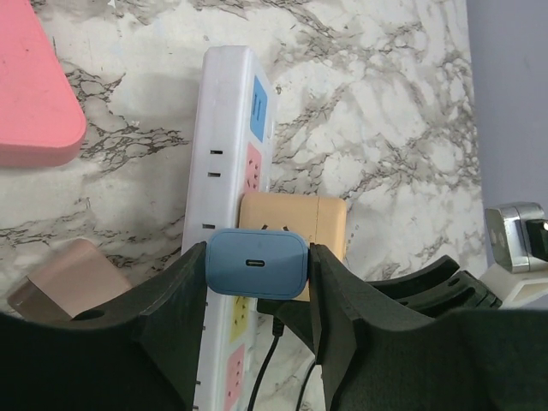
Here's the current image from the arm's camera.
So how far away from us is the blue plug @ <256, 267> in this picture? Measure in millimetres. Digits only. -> 136
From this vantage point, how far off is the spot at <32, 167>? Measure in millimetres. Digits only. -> 183
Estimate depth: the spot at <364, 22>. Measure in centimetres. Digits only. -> 38.0
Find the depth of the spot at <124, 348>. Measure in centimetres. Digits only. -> 6.2
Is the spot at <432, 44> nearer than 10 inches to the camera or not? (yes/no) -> No.
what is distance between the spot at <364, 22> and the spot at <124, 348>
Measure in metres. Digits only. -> 0.419
